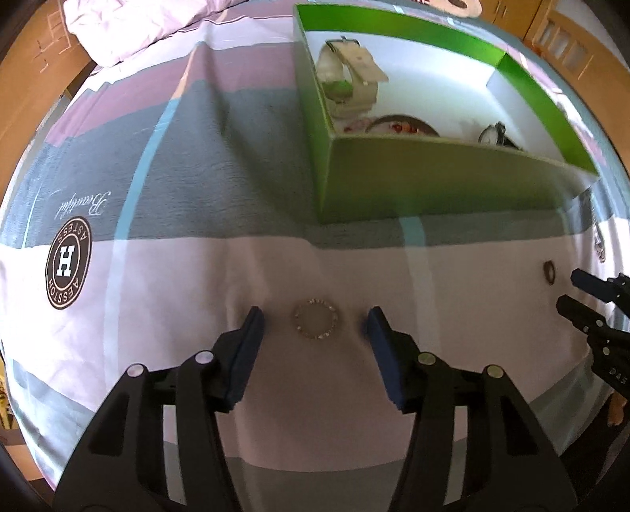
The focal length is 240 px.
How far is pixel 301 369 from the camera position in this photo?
11.6cm

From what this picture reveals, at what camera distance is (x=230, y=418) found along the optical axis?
0.104 meters

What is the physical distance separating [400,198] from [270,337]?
0.099 metres

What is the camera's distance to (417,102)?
18.5cm

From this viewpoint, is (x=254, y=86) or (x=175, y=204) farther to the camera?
(x=254, y=86)

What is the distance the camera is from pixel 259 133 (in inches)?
6.38

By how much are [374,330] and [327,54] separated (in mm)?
189

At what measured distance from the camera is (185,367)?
71mm

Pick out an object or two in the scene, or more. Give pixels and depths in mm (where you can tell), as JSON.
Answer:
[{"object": "bed", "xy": [274, 413], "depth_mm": 107}, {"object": "small beaded bracelet", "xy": [315, 324]}, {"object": "open green box", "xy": [433, 183], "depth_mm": 107}, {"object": "cushion", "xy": [348, 83]}]

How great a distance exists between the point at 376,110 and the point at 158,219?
0.190m

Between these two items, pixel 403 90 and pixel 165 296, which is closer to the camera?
pixel 165 296

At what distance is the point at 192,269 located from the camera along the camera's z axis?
0.129 metres

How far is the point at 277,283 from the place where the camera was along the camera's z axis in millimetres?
128

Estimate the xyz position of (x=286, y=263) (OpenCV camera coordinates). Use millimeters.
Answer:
(-15, 4, 130)

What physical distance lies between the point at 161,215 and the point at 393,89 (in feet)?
0.758

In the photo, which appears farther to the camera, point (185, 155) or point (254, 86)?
point (254, 86)

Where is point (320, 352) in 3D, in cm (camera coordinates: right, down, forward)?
(0.3, 5.0, 11.9)

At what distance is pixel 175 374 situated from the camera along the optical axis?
0.238 ft
